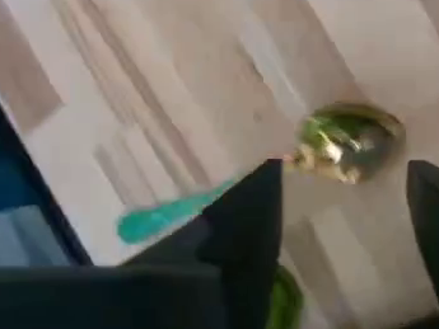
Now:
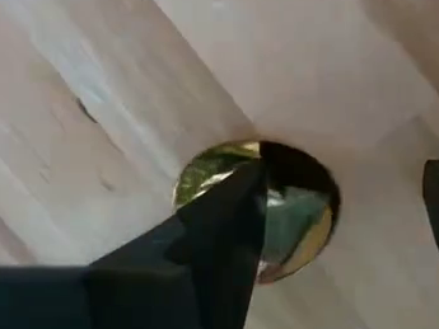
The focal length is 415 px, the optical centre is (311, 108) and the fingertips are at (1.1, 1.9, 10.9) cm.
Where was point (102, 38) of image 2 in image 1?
[277, 30]
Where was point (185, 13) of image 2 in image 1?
[331, 20]
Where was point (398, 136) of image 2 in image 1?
out of view
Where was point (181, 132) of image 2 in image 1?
[314, 88]
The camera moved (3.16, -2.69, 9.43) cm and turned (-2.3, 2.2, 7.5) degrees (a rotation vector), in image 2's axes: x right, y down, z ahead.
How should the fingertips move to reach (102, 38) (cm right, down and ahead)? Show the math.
In image 1: (277, 30)
Lens distortion: small
Corrected for the turn = (277, 30) rotated by (2.3, -2.2, -7.5) degrees = (249, 19)
Disparity in x = 249 - 102 = 147 px
Pixels from centre = 249 - 311 = -62 px
Depth = (focal length * move right - pixels from centre * move ahead) / disparity = (415 * 3.16 - (-62) * 9.43) / 147 = (1311.4 - (-584.66)) / 147 = 1896.06 / 147 = 12.9 cm
Right of the camera = (x - centre x) * depth / focal length = (102 - 311) * 12.9 / 415 = -6.5 cm
Down from the camera = (y - centre y) * depth / focal length = (38 - 108) * 12.9 / 415 = -2.2 cm
Offset = (right, down, depth) - fingertips = (-6.5, -2.2, 12.9) - (1.1, 1.9, 10.9) = (-7.6, -4.1, 2.0) cm
Between the fingers? no
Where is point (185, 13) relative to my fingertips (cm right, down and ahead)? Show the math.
In image 1: (331, 20)
Lens distortion: small
Corrected for the turn = (331, 20) rotated by (2.3, -2.2, -7.5) degrees = (302, 2)
Disparity in x = 302 - 185 = 117 px
Pixels from centre = 302 - 311 = -9 px
Depth = (focal length * move right - pixels from centre * move ahead) / disparity = (415 * 3.16 - (-9) * 9.43) / 117 = (1311.4 - (-84.87)) / 117 = 1396.27 / 117 = 11.9 cm
Right of the camera = (x - centre x) * depth / focal length = (185 - 311) * 11.9 / 415 = -3.6 cm
Down from the camera = (y - centre y) * depth / focal length = (13 - 108) * 11.9 / 415 = -2.7 cm
Offset = (right, down, depth) - fingertips = (-3.6, -2.7, 11.9) - (1.1, 1.9, 10.9) = (-4.7, -4.6, 1.0) cm
Between the fingers? no
